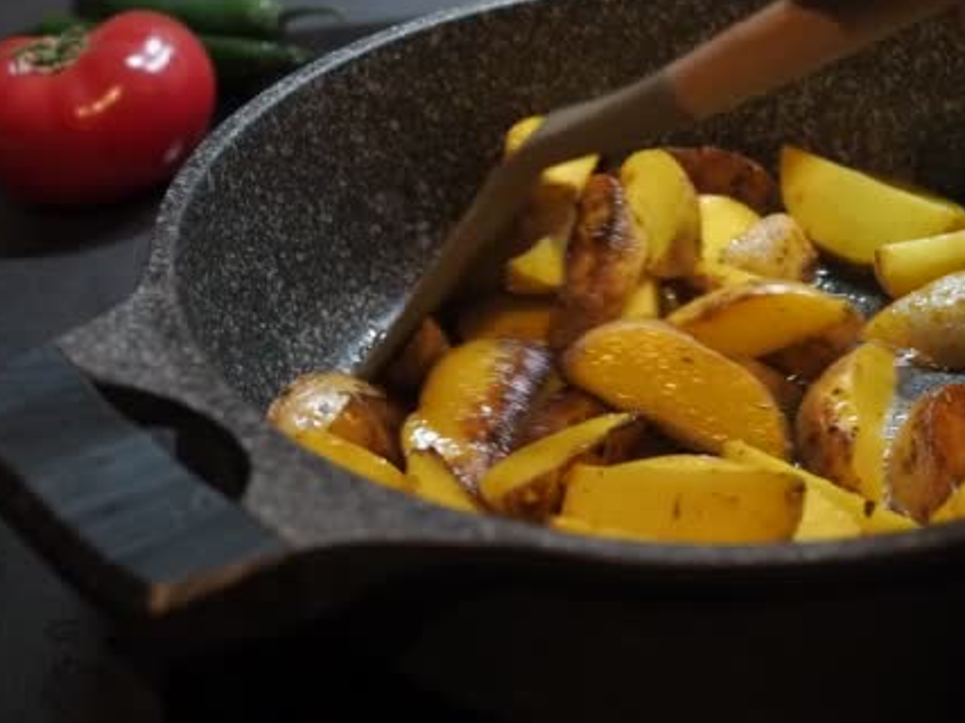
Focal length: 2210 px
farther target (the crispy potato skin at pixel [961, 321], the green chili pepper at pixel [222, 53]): The green chili pepper
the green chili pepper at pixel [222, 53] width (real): 20 mm
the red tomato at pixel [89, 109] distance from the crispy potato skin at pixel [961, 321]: 321 mm
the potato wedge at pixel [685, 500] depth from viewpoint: 544 mm
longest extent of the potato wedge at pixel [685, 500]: 58 mm
